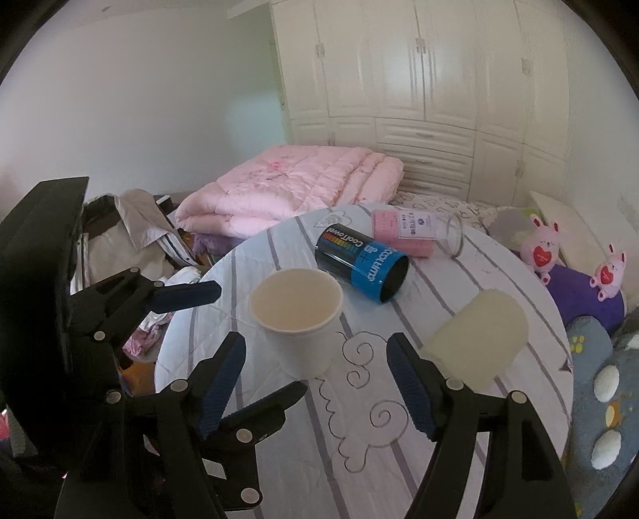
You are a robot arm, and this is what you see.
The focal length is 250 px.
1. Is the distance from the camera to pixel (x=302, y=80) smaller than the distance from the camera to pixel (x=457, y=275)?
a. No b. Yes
a. No
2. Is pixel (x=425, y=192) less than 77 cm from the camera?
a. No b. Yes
a. No
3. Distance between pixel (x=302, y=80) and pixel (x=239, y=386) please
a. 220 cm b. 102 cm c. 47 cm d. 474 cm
a. 220 cm
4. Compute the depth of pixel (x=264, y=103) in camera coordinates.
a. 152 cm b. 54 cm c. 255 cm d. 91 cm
c. 255 cm
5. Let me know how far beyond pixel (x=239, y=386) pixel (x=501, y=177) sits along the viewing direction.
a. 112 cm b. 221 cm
a. 112 cm
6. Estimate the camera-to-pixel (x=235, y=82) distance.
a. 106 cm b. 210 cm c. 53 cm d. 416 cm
b. 210 cm
